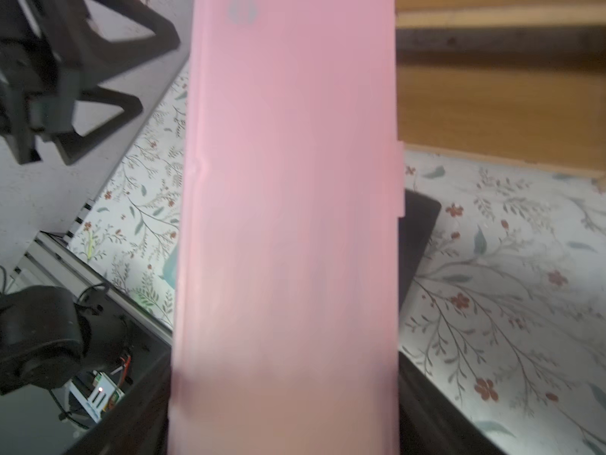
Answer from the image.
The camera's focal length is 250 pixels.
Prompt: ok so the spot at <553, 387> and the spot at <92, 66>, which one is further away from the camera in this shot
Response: The spot at <553, 387>

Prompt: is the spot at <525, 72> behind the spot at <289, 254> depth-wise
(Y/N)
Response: Y

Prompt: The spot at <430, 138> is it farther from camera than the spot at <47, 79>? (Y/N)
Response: Y

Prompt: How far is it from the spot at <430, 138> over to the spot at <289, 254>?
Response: 33 centimeters

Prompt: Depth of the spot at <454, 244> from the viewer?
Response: 31 centimeters

